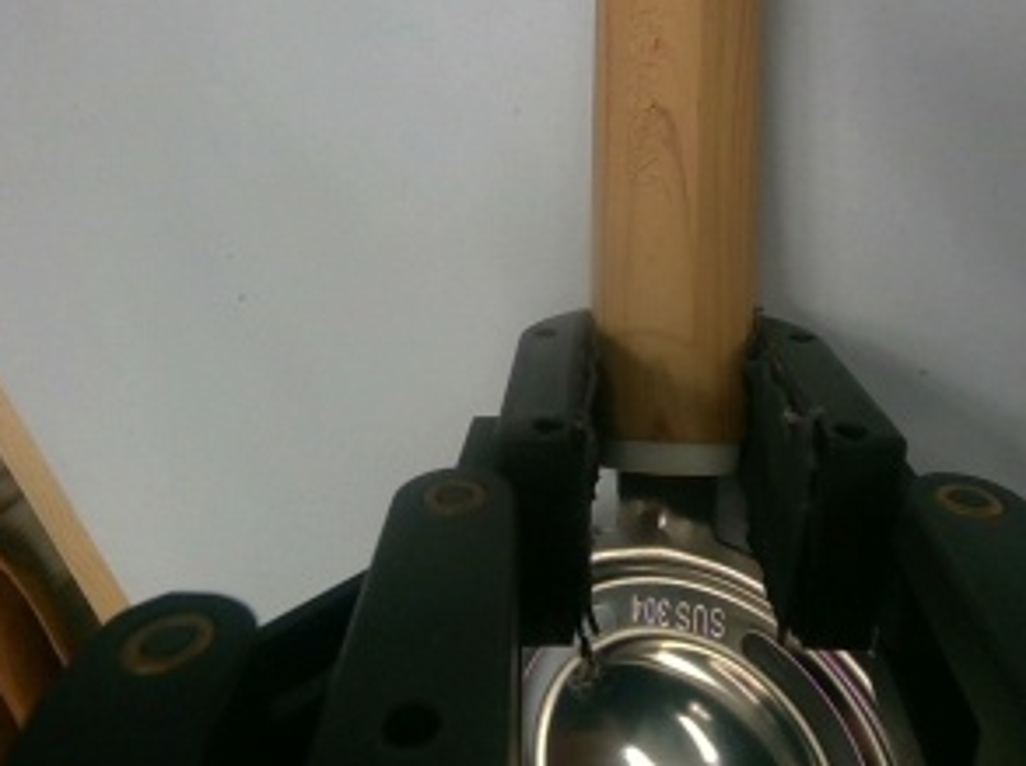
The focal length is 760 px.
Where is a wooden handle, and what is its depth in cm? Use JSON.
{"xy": [674, 152], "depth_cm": 9.1}
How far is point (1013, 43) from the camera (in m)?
0.100
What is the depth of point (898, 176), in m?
0.105
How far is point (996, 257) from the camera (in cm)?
10.1
